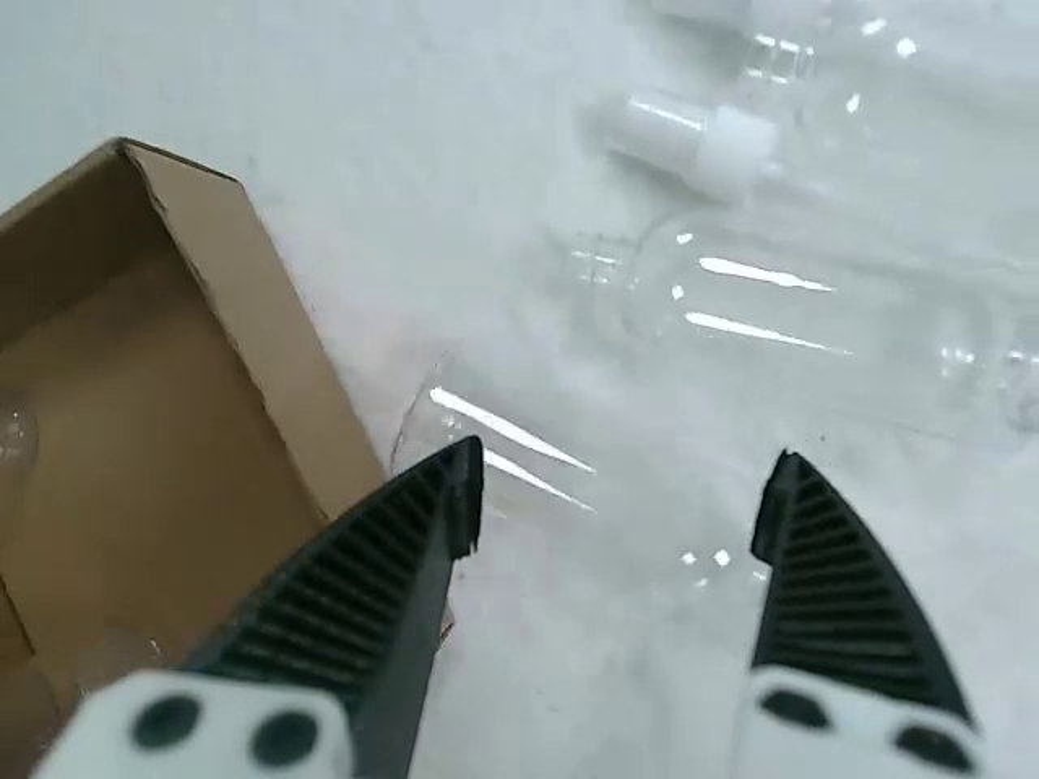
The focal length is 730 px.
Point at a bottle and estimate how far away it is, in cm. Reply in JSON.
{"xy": [814, 317], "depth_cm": 21.7}
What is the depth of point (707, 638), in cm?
22.5
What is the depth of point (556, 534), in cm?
23.8
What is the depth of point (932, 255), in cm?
20.6
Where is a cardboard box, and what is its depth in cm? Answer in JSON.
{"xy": [203, 442], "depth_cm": 26.0}
